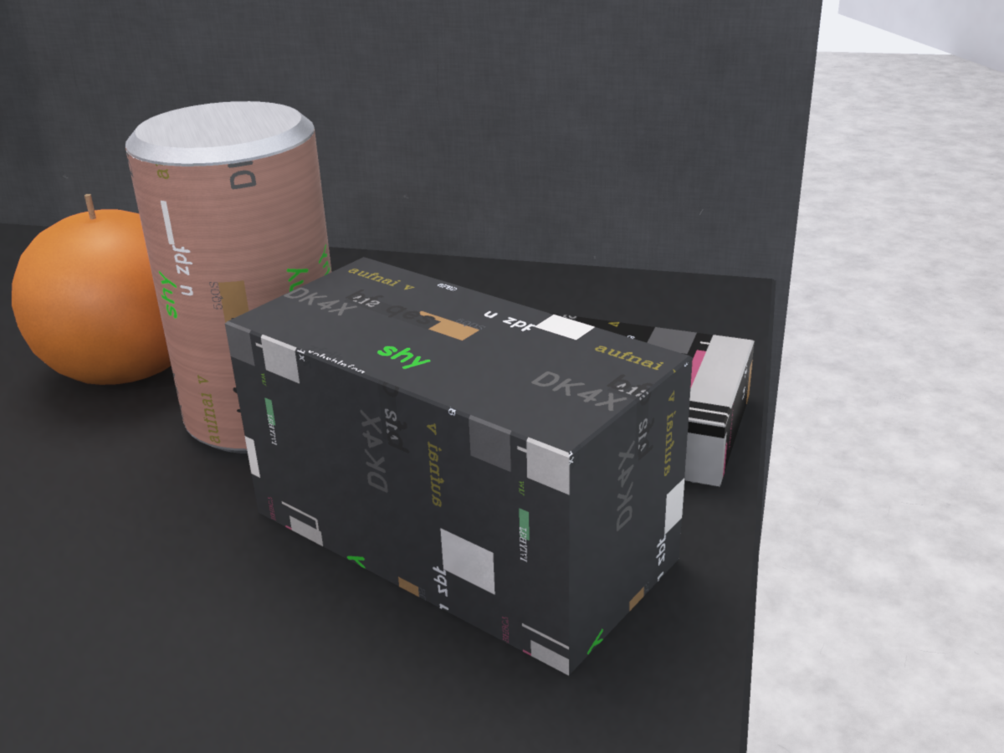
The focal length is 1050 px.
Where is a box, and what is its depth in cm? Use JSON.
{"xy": [468, 449], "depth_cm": 28.9}
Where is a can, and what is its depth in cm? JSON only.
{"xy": [224, 237], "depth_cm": 36.2}
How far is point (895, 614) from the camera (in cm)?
143.7
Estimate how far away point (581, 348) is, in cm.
31.4
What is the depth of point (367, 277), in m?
0.364
